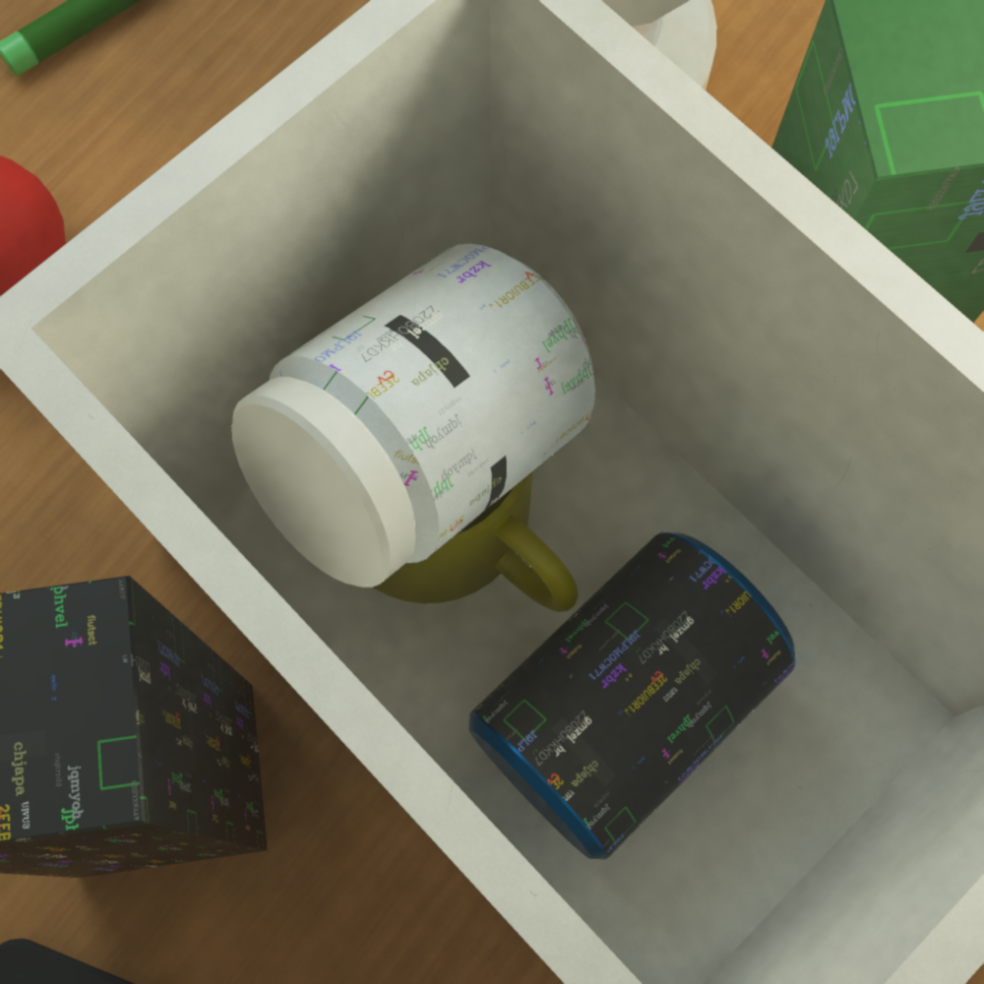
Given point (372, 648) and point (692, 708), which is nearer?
point (692, 708)

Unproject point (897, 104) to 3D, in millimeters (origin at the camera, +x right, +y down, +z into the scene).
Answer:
(125, -119, 420)

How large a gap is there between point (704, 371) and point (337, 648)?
0.190 meters

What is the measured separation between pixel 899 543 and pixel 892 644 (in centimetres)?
8.9

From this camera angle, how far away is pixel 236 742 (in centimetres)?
50.8

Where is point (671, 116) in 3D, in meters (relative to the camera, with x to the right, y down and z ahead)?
(0.052, -0.108, 0.392)

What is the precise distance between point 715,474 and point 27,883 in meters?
0.324

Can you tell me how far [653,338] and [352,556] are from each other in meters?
0.161

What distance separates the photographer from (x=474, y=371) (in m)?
0.420

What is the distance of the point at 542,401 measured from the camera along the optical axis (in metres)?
0.436

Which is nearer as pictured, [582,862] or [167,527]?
[167,527]

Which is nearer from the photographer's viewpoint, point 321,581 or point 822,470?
point 822,470

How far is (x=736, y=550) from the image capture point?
1.897 ft

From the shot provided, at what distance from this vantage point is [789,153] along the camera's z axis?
498 mm

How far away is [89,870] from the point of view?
50.7 cm

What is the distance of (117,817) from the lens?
35.6 centimetres

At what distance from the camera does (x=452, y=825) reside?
1.098 ft
